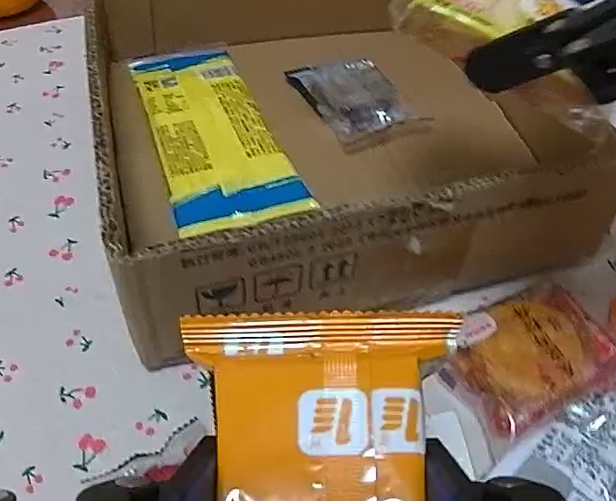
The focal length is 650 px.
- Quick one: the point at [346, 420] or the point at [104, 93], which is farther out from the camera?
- the point at [104, 93]
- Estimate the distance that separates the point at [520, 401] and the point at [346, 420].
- 15.4 cm
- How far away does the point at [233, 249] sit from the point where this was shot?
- 24.0 cm
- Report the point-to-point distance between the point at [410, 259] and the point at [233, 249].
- 8.4 cm
